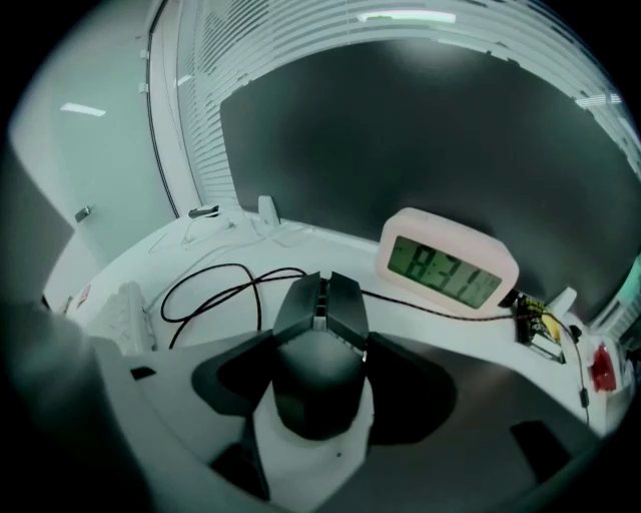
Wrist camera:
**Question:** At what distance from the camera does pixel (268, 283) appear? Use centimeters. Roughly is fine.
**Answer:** 17 cm

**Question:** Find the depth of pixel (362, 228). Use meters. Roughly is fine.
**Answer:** 0.20 m

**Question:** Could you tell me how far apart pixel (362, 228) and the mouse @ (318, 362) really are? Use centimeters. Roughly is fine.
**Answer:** 17 cm

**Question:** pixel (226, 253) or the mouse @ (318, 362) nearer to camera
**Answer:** The mouse @ (318, 362)

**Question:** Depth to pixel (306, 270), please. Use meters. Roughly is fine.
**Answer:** 0.19 m

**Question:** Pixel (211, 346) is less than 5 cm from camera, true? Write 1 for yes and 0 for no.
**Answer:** 0

